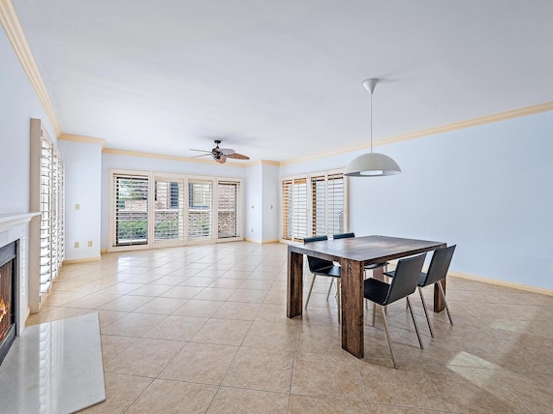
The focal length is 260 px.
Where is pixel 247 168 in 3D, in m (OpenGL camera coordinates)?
(-0.89, 1.16, -7.98)

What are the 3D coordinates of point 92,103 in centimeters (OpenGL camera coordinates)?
(-234, 132, -332)

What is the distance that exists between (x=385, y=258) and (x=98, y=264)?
499cm

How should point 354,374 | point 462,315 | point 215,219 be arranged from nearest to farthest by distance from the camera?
1. point 354,374
2. point 462,315
3. point 215,219

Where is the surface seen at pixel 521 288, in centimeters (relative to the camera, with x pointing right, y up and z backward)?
(329, -110, -359)

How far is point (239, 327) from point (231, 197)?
18.5ft

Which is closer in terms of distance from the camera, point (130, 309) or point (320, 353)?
point (320, 353)

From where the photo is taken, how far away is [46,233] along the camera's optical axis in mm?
3023

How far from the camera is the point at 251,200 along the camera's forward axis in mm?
7833

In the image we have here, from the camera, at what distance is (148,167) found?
6.48m

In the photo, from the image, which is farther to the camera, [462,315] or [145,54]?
[462,315]

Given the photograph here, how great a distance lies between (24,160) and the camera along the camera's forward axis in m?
2.44

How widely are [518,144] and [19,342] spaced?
5930mm

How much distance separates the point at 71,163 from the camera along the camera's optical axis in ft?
15.7

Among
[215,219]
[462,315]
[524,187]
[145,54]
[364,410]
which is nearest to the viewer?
[364,410]

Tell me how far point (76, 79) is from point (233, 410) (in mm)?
3316

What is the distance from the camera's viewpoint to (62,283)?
12.2ft

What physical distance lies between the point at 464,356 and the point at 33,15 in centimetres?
399

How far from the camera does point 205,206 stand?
24.2ft

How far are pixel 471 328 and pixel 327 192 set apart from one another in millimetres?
4059

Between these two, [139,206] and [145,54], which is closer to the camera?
[145,54]

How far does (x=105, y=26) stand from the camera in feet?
6.24

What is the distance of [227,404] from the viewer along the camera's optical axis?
154 cm
